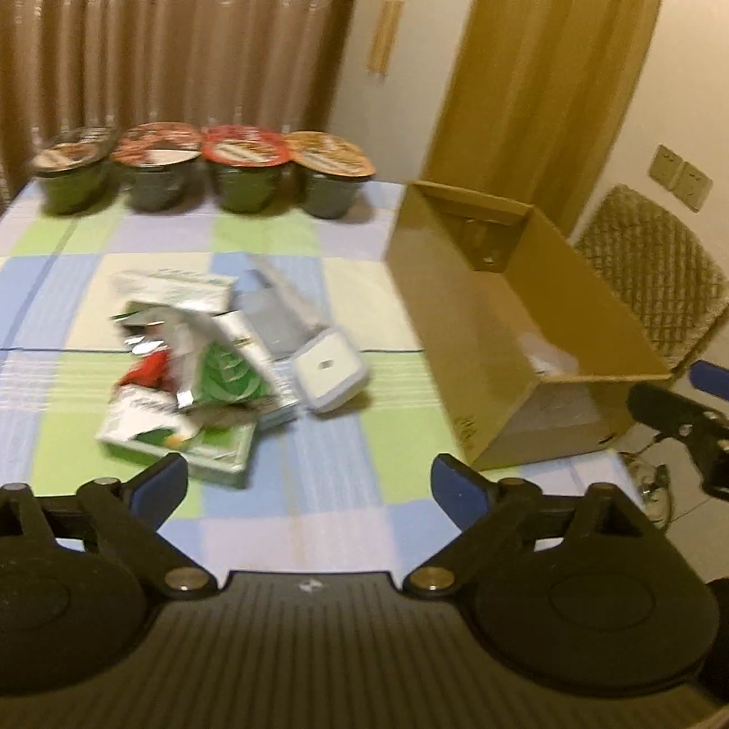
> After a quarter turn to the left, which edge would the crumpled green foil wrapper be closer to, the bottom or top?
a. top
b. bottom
b
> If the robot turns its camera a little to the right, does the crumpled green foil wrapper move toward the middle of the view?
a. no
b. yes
a
